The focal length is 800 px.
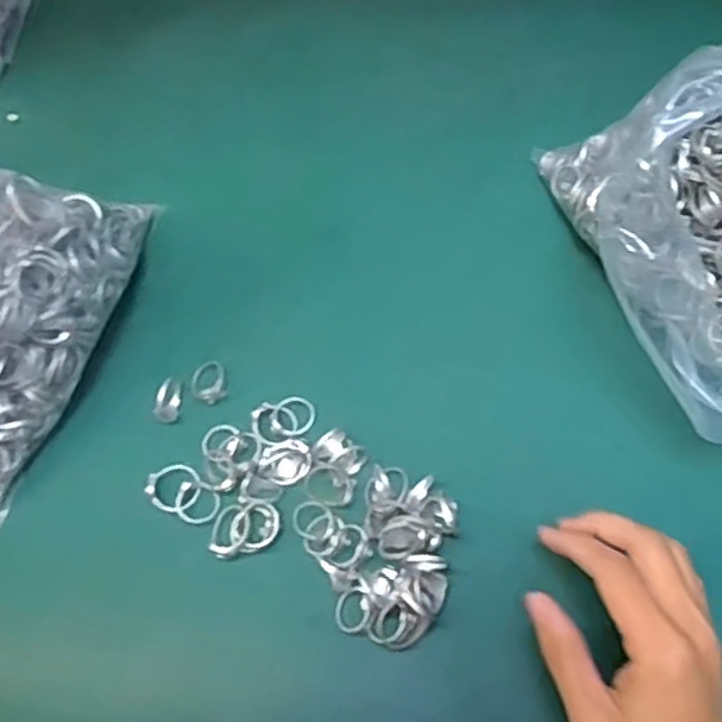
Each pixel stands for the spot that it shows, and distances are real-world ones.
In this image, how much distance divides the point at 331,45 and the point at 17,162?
23.8 cm

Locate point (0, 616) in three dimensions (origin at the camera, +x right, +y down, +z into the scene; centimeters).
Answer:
(-18.4, 13.1, 44.5)

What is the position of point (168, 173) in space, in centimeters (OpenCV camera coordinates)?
(-13.0, -13.0, 56.4)

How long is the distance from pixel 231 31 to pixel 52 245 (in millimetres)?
269

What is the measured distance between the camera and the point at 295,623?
0.42 metres

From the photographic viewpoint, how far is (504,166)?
537 millimetres

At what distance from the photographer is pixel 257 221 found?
1.795 ft

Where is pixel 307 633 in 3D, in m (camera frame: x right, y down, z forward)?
(-0.024, 0.135, 0.413)

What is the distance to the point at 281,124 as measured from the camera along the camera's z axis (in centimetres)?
58.0

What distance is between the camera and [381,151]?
561 mm

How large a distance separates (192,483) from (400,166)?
0.844 feet

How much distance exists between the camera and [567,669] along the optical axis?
327 mm

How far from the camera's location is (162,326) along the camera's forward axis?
1.657 ft

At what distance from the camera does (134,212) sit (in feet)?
1.73

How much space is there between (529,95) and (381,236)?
0.15 meters

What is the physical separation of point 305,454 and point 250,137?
0.25 metres

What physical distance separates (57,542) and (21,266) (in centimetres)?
14.9

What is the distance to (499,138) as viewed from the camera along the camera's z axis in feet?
1.79
